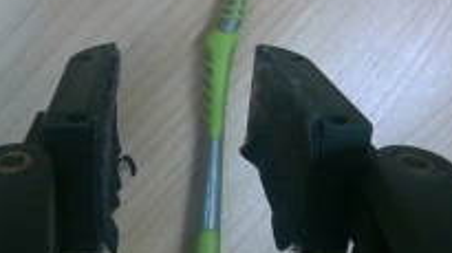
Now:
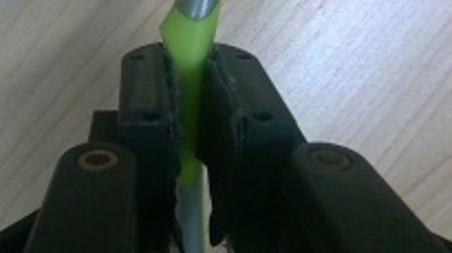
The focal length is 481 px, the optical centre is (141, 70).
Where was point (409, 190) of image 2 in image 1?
hidden
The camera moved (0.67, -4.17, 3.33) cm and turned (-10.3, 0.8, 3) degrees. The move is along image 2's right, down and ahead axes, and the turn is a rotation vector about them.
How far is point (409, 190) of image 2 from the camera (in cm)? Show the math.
Same point in image 1: hidden, so can't triangulate
Depth by eye: about 14.4 cm
